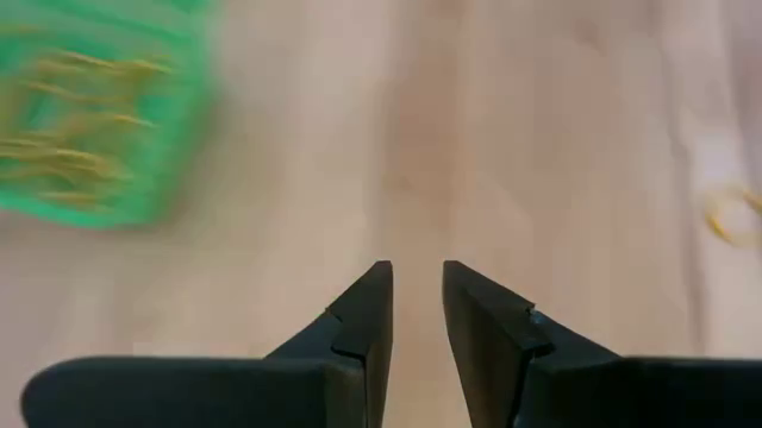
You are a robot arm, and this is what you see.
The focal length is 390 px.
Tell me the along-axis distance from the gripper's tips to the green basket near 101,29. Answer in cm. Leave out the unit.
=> 12.9
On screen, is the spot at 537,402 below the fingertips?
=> yes
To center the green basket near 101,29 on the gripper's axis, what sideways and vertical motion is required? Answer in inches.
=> left 6.4, then up 3.2
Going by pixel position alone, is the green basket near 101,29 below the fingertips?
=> no
